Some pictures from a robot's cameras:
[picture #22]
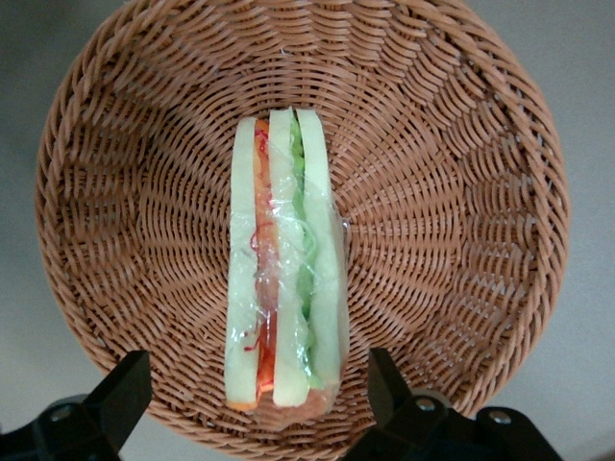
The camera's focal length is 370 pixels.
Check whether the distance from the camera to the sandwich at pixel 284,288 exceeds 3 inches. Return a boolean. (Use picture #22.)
True
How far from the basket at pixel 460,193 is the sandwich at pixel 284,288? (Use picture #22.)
5.4 inches
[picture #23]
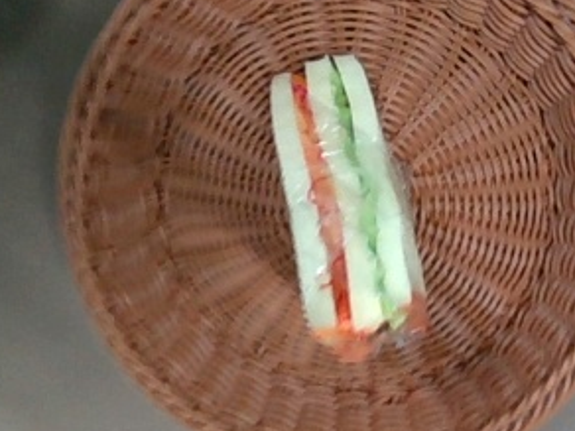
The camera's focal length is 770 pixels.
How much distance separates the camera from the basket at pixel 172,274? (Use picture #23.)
17.4 inches
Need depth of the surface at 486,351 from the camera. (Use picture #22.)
8.5 inches
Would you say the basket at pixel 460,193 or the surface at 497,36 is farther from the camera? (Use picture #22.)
The basket at pixel 460,193
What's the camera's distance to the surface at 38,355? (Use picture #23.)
19.3 inches
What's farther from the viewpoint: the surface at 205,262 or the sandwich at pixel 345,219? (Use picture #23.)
The surface at 205,262
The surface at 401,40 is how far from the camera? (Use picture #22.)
7.4 inches
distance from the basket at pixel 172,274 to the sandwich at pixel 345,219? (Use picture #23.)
5.9 inches
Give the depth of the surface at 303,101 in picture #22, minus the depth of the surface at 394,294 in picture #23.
-3.2 inches
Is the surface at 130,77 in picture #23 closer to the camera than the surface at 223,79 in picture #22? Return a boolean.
False
